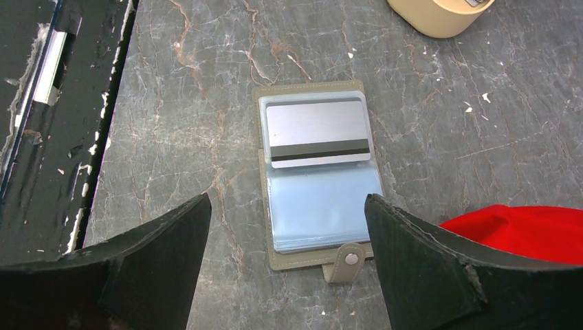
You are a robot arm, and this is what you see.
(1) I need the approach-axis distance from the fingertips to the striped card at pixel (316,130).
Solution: 10.3 centimeters.
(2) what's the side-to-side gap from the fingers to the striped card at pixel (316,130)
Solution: Right by 2.4 centimeters.
